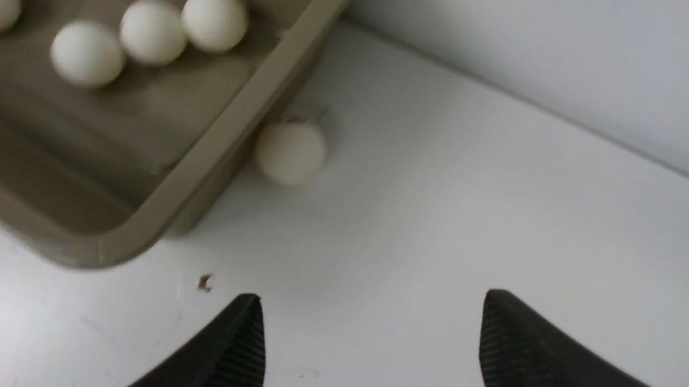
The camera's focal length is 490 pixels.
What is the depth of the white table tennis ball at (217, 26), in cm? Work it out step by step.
Real span ≈ 4.0 cm
Endpoints: (184, 26), (248, 26)
Apparent span = 248 − 184 = 64 px
Distance = focal length × real span ÷ apparent span = 490 × 4.0 ÷ 64 = 30.6 cm
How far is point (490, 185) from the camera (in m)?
0.29
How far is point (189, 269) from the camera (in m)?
0.28
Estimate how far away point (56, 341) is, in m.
0.27
